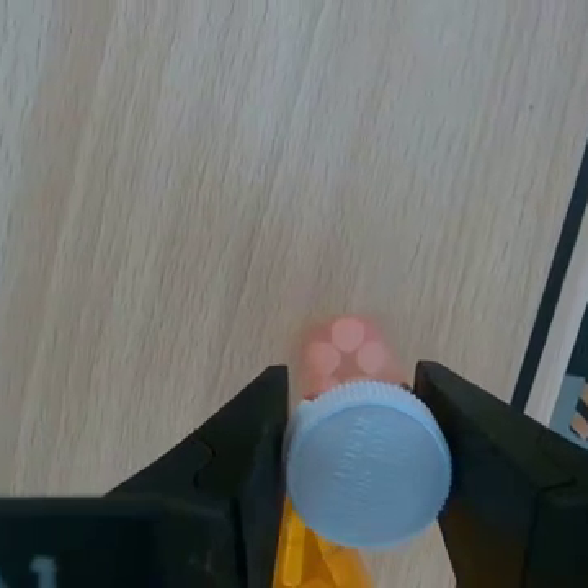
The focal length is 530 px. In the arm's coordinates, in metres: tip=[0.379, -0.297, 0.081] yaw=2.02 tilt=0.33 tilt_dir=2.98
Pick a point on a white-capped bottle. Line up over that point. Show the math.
White-capped bottle: at (369, 466)
Where the gripper would land: (350, 386)
Gap right in the image ≈ -0.005 m (measured in the arm's xy plane; from this camera angle, the point appears right of the landing spot)
Gap up in the image ≈ -0.004 m
Image right, in the arm's axes = (cos(yaw), sin(yaw)) = (cos(2.02), sin(2.02)) = (-0.434, 0.901)
Image up, in the arm's axes = (-sin(yaw), cos(yaw)) = (-0.901, -0.434)
Move = gap right · image right + gap up · image up = -0.005 · (-0.434, 0.901) + (-0.004) · (-0.901, -0.434) = (0.006, -0.003) m
Target = tip + move = (0.379, -0.297) + (0.006, -0.003) = (0.385, -0.300) m
Distance to move = √(0.006² + (-0.003)²) = 0.007 m
Already lined up (within 0.02 m)? 0.007 < 0.02, so yes
